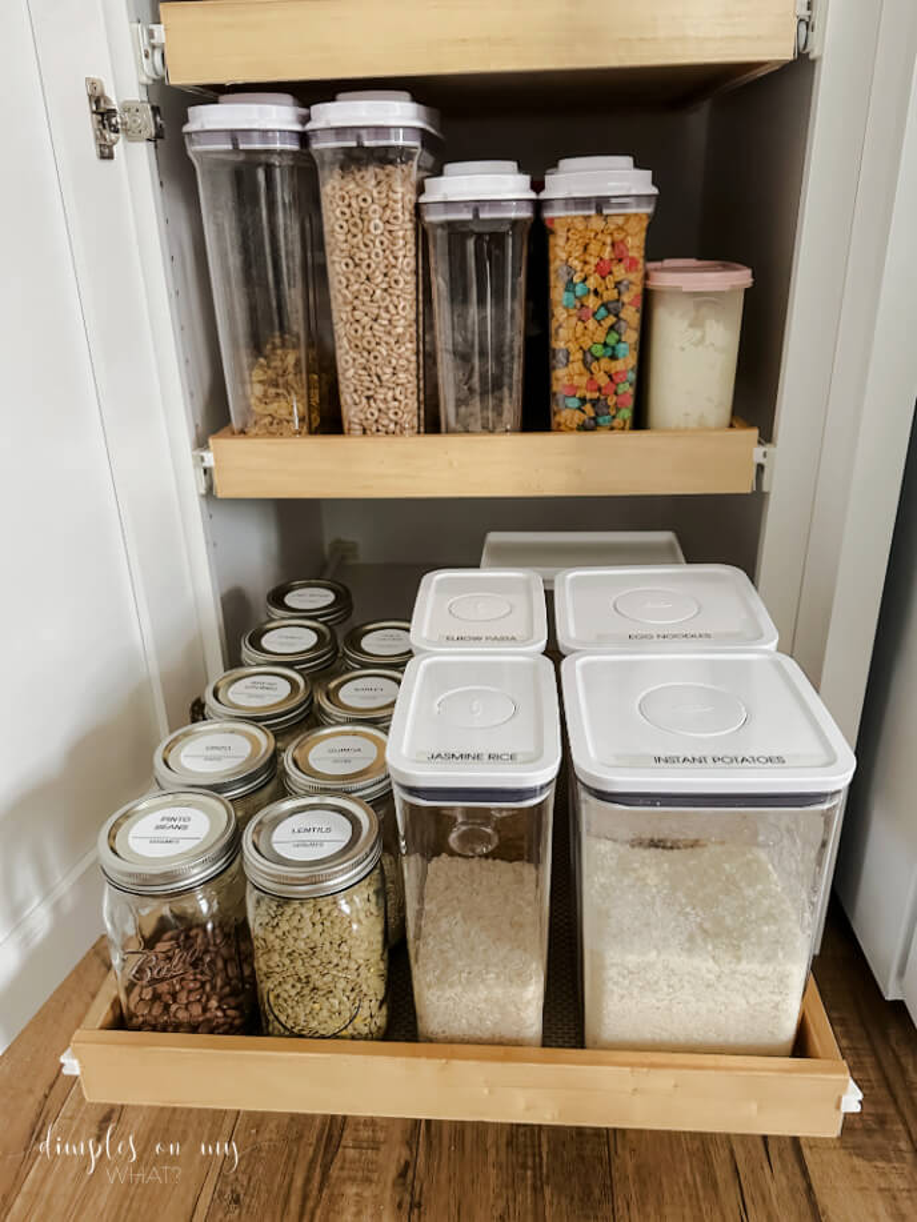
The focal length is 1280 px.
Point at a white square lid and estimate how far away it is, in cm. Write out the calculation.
Position in the image: (700, 725)
Edge pixels: (564, 706), (844, 741)
Size in the image = √((844 − 564)² + (741 − 706)²) = 282 px
Actual size ≈ 18.3 cm
Depth = focal length × actual size / size in the image = 1280 × 18.3 / 282 = 83.1 cm
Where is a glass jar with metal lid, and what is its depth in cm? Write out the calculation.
Position in the image: (317, 917)
Edge pixels: (307, 797), (328, 1037)
Size in the image = √((328 − 307)² + (1037 − 797)²) = 241 px
Actual size ≈ 16.3 cm
Depth = focal length × actual size / size in the image = 1280 × 16.3 / 241 = 86.6 cm
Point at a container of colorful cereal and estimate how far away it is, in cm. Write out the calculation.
Position in the image: (596, 288)
Edge pixels: (591, 429), (599, 157)
Size in the image = √((599 − 591)² + (429 − 157)²) = 272 px
Actual size ≈ 22.5 cm
Depth = focal length × actual size / size in the image = 1280 × 22.5 / 272 = 105.9 cm
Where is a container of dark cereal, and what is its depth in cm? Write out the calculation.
Position in the image: (375, 251)
Edge pixels: (369, 91), (380, 432)
Size in the image = √((380 − 369)² + (432 − 91)²) = 341 px
Actual size ≈ 27.9 cm
Depth = focal length × actual size / size in the image = 1280 × 27.9 / 341 = 104.7 cm
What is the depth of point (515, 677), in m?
0.903
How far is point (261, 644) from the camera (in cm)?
117.4
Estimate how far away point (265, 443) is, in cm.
109.7
